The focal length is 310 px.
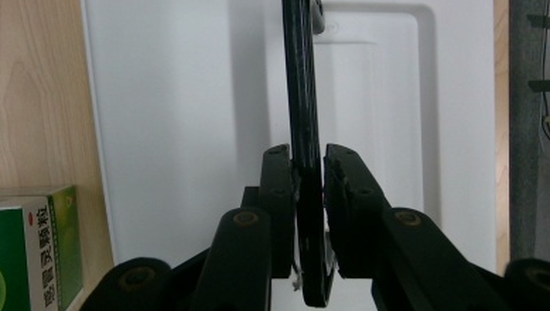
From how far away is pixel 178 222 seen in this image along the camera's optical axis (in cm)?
17.4

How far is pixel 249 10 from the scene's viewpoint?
169 millimetres

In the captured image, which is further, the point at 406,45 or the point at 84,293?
the point at 84,293

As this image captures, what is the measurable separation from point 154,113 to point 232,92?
0.043 m

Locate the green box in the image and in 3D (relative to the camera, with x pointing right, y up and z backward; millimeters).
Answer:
(31,257), at (-136, -57, -175)

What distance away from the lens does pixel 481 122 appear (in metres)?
0.190

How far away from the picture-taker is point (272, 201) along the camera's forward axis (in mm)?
77

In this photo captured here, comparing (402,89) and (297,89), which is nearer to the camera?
(297,89)

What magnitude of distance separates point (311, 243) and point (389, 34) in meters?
0.154

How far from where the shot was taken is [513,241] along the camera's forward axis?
3.920 ft

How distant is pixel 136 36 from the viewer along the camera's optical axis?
0.162m

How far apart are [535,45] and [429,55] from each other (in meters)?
1.370

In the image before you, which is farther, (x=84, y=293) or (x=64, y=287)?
(x=84, y=293)

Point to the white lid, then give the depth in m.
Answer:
(190, 112), 0.169 m

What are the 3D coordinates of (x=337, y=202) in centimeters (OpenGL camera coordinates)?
(1.8, -1.4, -8.7)

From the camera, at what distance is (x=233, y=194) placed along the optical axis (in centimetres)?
17.7

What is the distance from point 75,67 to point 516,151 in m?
1.434

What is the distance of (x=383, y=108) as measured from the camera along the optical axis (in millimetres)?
196

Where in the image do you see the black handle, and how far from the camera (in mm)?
(303, 126), 92 mm

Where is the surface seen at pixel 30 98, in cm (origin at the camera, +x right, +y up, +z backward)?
(-17.9, 4.2, -22.9)
